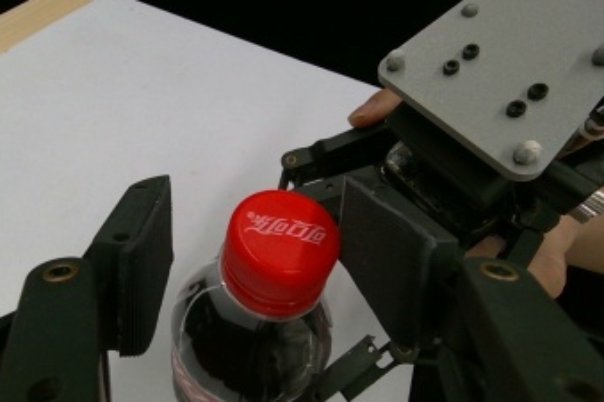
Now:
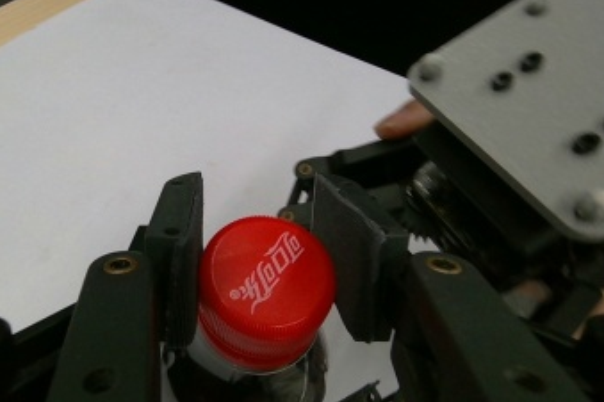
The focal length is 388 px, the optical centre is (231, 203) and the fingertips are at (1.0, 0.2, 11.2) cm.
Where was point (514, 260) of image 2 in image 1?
[474, 216]
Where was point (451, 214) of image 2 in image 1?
[420, 183]
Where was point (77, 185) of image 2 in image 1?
[67, 200]
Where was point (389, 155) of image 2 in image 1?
[363, 140]
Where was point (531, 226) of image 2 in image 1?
[484, 178]
